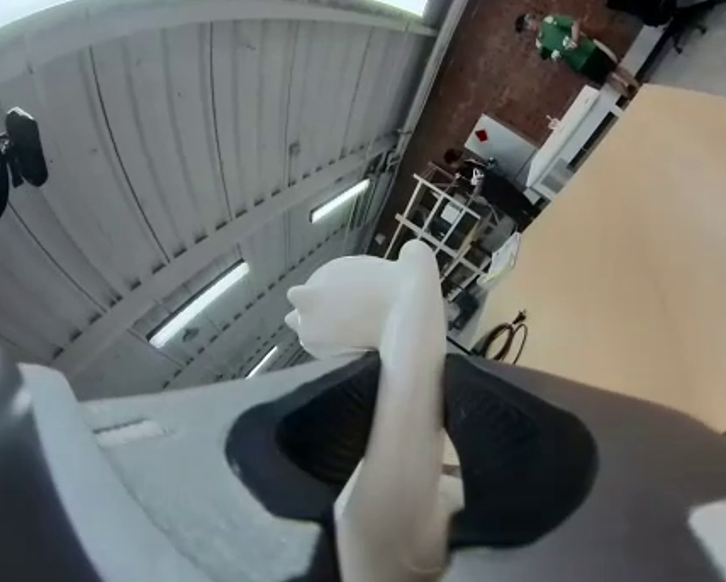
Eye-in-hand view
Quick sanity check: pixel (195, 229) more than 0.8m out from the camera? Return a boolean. true
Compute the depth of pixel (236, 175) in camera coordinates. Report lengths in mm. Pixel (236, 175) sits about 1899mm away.
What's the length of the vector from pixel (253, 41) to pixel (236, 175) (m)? Straight line: 1.028m.
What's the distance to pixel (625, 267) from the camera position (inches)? It's 11.5in away.
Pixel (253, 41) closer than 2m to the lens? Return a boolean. true
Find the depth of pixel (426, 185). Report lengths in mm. It's about 3502mm away.
